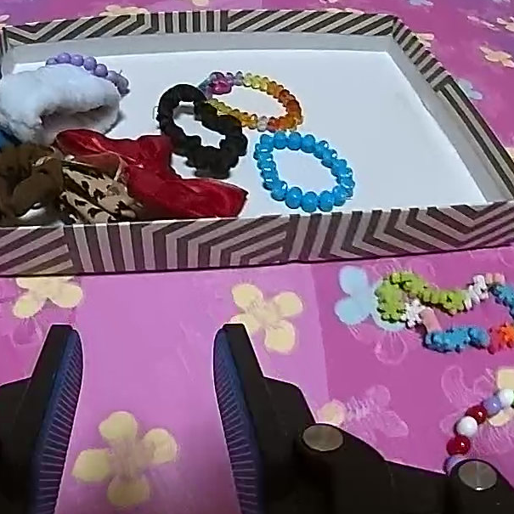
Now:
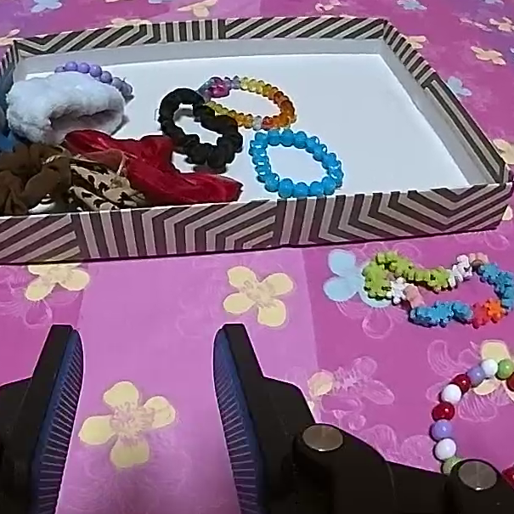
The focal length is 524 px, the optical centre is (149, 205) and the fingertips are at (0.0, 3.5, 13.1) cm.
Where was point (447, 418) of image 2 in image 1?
[462, 452]
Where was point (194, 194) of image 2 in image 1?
[199, 205]
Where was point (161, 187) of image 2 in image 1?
[163, 198]
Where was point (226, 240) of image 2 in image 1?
[232, 256]
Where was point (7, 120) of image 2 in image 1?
out of view
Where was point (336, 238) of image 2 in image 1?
[347, 254]
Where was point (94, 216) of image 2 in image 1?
[89, 229]
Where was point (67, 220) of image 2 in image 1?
[60, 233]
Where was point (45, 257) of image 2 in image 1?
[35, 269]
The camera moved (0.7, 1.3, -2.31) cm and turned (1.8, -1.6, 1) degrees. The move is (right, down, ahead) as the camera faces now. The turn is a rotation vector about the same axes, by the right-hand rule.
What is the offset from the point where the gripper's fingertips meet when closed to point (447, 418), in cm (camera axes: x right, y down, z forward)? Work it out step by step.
Same point in image 1: (462, 452)
Lens distortion: too large to triangulate
Depth ≈ 18.9 cm
Right of the camera ≈ 13.1 cm
Down from the camera ≈ 9.3 cm
Offset = (right, down, depth) − fingertips = (13.1, 9.3, 18.9) − (0.0, 3.5, 13.1) = (13.1, 5.8, 5.8) cm
Between the fingers? no
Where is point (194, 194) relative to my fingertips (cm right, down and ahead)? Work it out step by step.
Same point in image 1: (199, 205)
Lens distortion: small
With the camera's turn undone = (199, 205) rotated by (-1.8, 1.6, -1) degrees = (214, 220)
Shift in y = 220 − 194 = 26 px
Pixels from centre = 220 − 205 = 15 px
Depth = (focal length × move down − pixels from centre × move ahead) / shift = (524 × 1.3 − 15 × (-2.31)) / 26 = (681.2 − (-34.65)) / 26 = 715.85 / 26 = 27.5 cm
Right of the camera = (x − centre x) × depth / focal length = (194 − 149) × 27.5 / 524 = 2.4 cm
Down from the camera = (y − centre y) × depth / focal length = (194 − 205) × 27.5 / 524 = -0.6 cm
Offset = (right, down, depth) − fingertips = (2.4, -0.6, 27.5) − (0.0, 3.5, 13.1) = (2.4, -4.1, 14.4) cm
Between the fingers? no
